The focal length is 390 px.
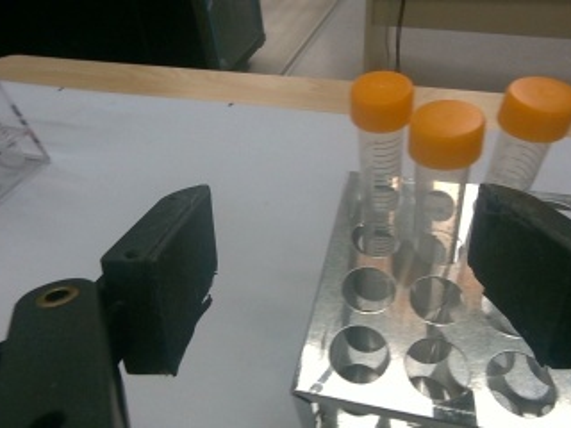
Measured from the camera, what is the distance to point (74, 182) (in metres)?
0.311

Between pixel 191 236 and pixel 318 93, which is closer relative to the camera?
pixel 191 236

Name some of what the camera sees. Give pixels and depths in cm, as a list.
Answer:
- metal rack [402, 357]: 11.4 cm

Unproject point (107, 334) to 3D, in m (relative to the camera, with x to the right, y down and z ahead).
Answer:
(-0.028, 0.019, 0.063)

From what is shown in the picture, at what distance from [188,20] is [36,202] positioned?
1.266 m

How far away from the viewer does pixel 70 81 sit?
1.610 feet

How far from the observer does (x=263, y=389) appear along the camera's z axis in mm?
185

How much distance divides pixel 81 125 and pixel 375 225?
12.85 inches

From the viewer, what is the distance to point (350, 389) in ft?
0.361

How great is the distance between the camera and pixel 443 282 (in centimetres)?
12.9

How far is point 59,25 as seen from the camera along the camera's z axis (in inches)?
47.51

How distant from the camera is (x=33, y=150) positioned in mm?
341

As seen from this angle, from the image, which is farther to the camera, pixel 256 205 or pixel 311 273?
pixel 256 205

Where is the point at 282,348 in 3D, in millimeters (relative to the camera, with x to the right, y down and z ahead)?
(-1, 69, 198)

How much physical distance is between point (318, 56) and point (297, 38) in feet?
0.876

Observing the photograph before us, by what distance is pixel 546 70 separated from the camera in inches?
65.65

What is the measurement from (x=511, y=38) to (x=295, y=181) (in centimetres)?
220.0
